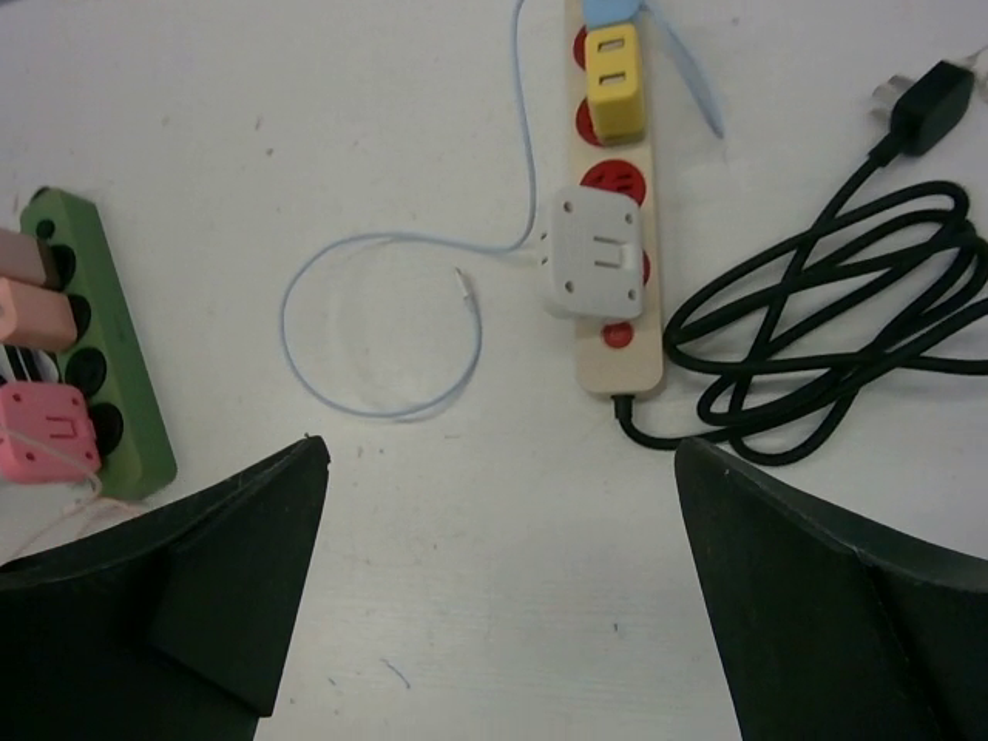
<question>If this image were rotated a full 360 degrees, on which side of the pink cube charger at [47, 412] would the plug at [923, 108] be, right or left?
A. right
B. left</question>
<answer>A</answer>
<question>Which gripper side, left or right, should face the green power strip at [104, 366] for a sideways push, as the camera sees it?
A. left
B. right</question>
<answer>A</answer>
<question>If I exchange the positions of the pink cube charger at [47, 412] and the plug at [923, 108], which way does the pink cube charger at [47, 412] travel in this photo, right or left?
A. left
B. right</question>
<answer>B</answer>
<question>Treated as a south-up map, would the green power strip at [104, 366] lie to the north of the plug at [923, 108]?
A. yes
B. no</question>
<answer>A</answer>
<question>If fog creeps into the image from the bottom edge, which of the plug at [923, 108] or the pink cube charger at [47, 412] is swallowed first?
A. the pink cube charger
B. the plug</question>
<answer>A</answer>
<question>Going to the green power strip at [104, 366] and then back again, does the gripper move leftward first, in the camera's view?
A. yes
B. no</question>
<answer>A</answer>
